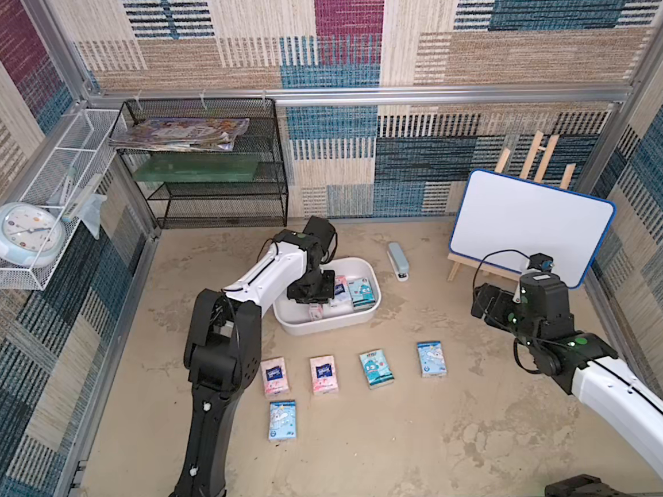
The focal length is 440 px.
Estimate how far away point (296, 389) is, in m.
0.918
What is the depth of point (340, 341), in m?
0.982
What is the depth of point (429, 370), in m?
0.918
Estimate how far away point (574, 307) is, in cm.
104.5
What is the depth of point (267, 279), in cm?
66.0
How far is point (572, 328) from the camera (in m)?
0.641
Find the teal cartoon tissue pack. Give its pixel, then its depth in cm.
(377, 371), 91.6 cm
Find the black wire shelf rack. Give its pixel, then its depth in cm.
(262, 203), 121.4 cm
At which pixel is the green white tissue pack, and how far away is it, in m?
(360, 291), 1.043 m
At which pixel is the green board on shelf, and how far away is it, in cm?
(159, 166), 100.5 cm
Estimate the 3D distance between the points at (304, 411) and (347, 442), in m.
0.108
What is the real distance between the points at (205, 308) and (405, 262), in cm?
59.1
